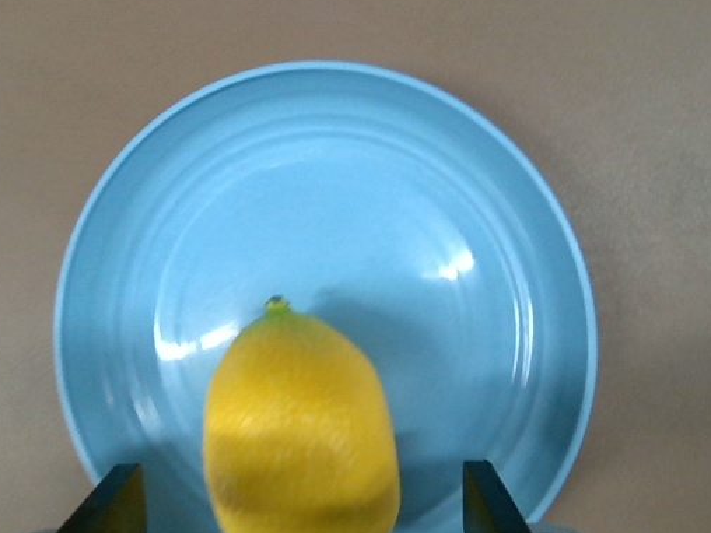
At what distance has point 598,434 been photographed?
199 millimetres

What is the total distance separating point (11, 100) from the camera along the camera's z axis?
24.5cm

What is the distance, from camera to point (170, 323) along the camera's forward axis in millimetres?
219

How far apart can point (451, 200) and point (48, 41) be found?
7.75 inches

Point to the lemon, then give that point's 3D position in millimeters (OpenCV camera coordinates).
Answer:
(301, 448), at (-15, 51, 149)

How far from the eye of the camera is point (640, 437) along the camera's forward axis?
197mm

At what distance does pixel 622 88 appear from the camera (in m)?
0.200

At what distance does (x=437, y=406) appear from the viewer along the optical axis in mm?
201

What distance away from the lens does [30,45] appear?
244 millimetres

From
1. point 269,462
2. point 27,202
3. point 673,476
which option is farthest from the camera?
point 27,202

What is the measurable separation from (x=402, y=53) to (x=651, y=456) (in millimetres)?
177

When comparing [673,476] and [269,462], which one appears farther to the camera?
[673,476]

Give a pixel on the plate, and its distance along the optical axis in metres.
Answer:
(504, 188), 0.189 metres

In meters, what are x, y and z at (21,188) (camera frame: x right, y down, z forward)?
(-0.154, -0.036, 0.243)

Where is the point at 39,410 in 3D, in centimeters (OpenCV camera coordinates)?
(-14.4, 6.6, 24.0)

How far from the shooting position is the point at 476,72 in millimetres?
209

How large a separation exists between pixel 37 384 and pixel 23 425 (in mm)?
21

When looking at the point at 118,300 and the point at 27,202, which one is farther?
the point at 27,202

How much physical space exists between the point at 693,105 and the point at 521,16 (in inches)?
2.75
